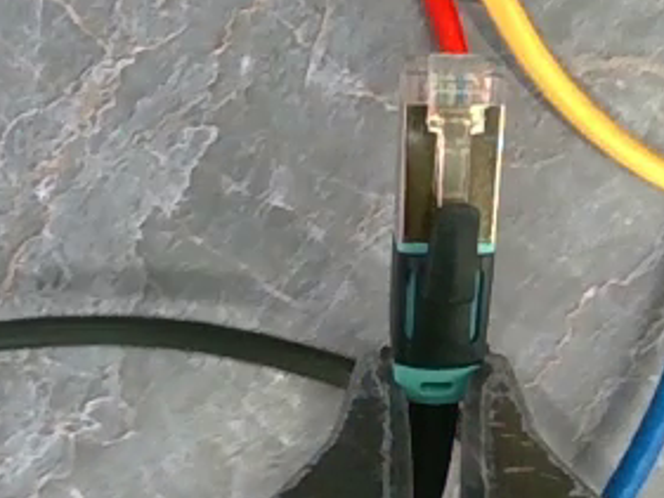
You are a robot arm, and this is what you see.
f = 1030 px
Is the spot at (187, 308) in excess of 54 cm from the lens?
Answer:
No.
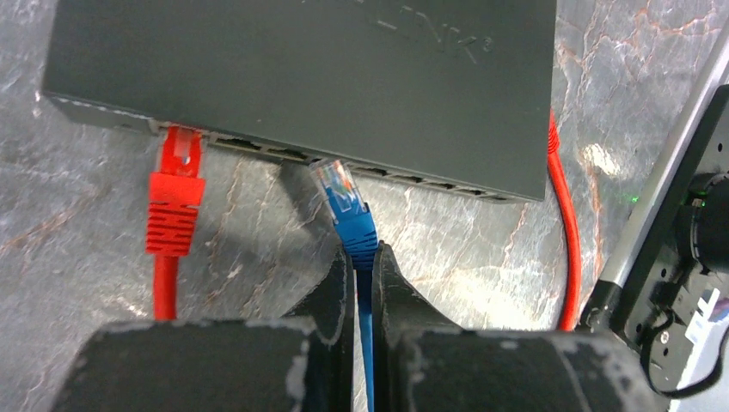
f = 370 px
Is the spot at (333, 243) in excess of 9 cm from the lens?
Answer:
Yes.
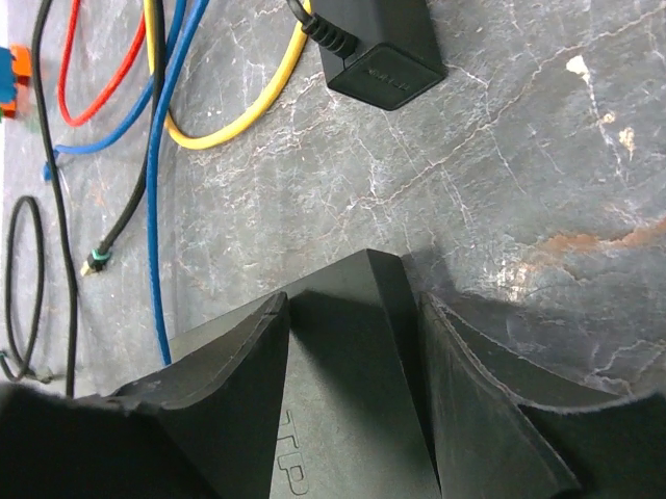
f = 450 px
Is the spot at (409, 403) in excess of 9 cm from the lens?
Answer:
Yes.
